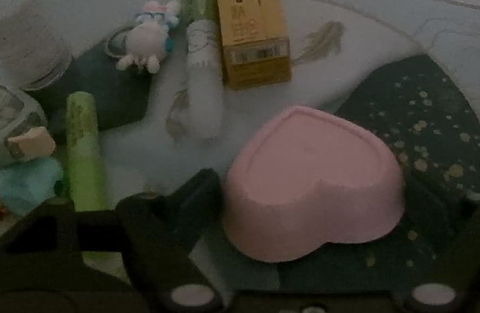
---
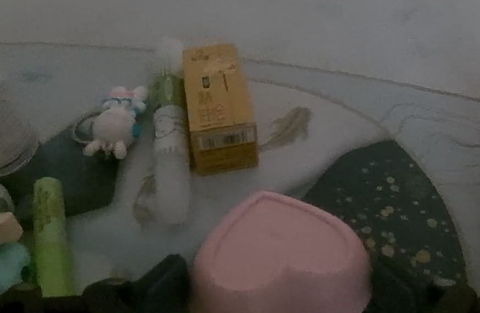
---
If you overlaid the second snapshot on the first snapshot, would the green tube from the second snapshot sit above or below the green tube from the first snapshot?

Below

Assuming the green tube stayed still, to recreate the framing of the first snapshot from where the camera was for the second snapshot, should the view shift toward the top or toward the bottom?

Toward the bottom

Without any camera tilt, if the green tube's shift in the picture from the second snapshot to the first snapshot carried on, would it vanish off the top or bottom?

Top

